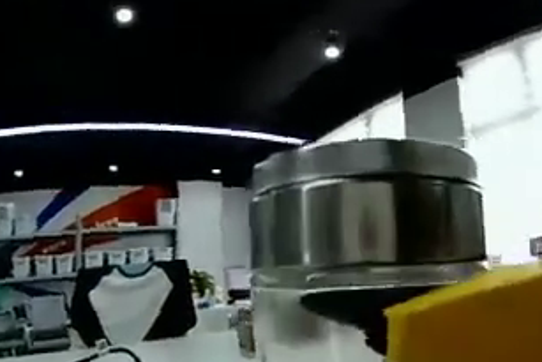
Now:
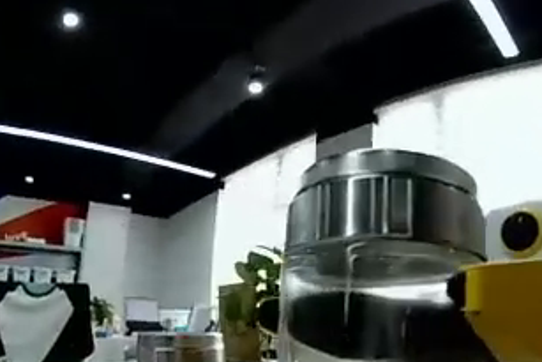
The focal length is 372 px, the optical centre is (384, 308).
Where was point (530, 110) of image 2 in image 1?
out of view
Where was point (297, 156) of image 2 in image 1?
[385, 115]
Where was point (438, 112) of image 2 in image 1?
[522, 62]
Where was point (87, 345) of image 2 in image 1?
[189, 317]
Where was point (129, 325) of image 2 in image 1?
[232, 294]
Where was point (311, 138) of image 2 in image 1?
[397, 97]
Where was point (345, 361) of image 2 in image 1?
moved
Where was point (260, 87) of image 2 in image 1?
[336, 51]
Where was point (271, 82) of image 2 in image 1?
[344, 45]
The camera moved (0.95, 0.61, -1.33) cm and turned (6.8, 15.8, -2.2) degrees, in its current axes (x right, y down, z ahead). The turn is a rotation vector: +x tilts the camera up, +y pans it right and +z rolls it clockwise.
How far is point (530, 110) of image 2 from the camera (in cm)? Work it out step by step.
Same point in image 1: out of view, so can't triangulate
Depth ≈ 218.3 cm
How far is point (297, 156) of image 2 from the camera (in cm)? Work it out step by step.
Same point in image 1: (385, 115)
Lens distortion: too large to triangulate
Depth ≈ 343.8 cm
